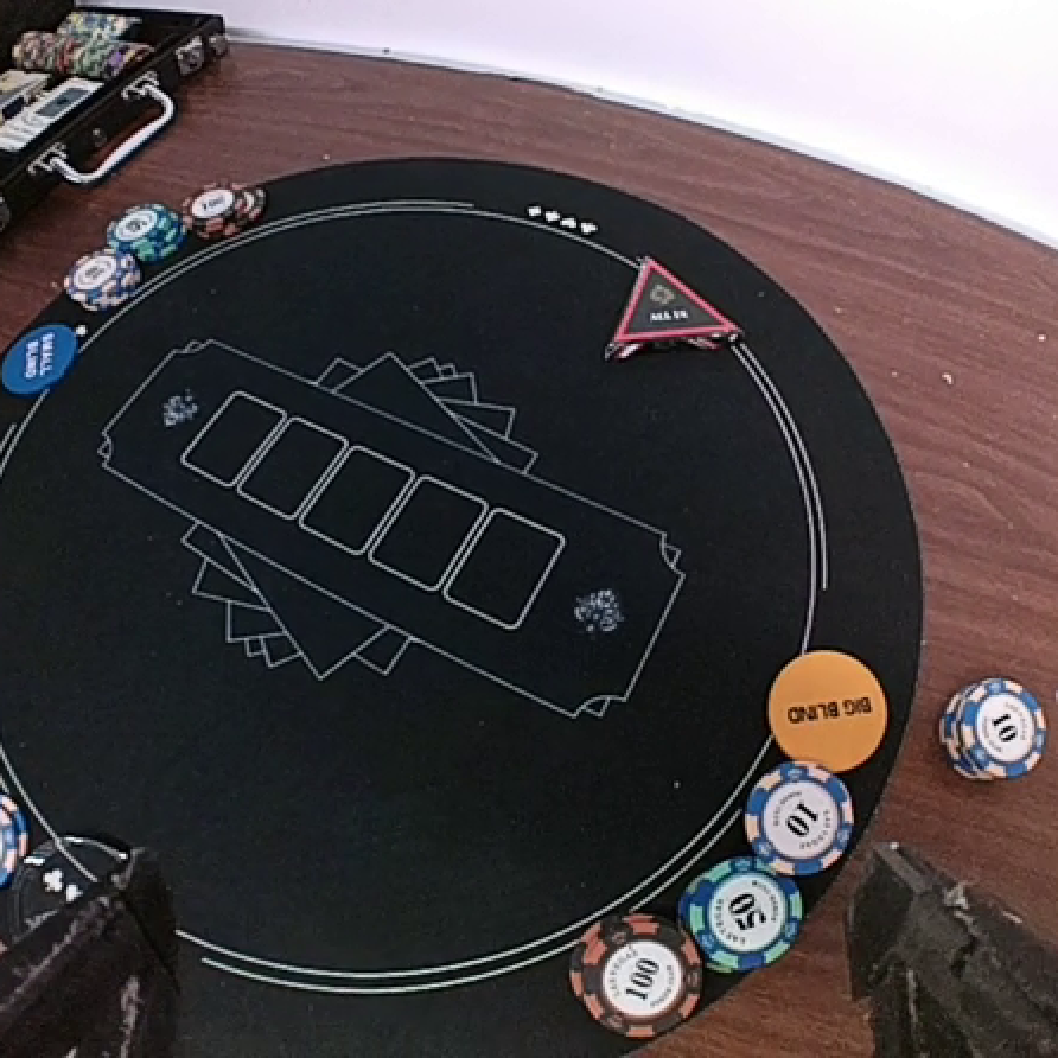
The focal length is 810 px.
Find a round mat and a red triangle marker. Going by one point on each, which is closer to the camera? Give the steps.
Round mat: at (449, 750), depth: about 28.3 cm
Red triangle marker: at (663, 311), depth: about 38.0 cm
Depths: 28.3 < 38.0
Answer: round mat
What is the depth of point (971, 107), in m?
0.410
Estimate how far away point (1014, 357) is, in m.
0.382
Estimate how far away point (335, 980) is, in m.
0.237
